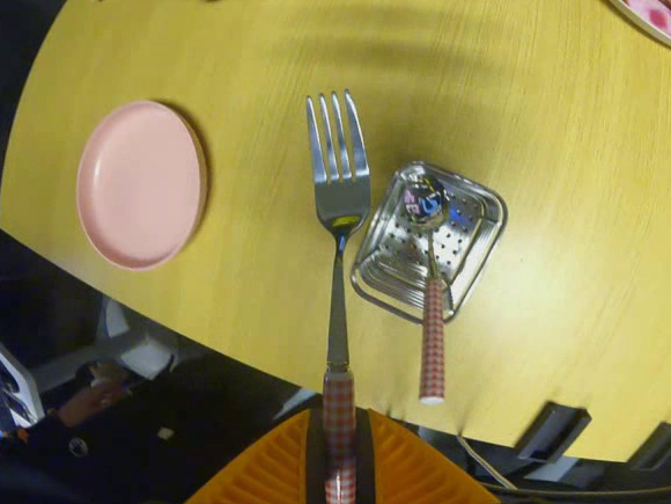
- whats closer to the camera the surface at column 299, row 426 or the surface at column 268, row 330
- the surface at column 299, row 426
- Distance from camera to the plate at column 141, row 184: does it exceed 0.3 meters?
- yes
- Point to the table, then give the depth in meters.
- column 576, row 184, 0.266 meters
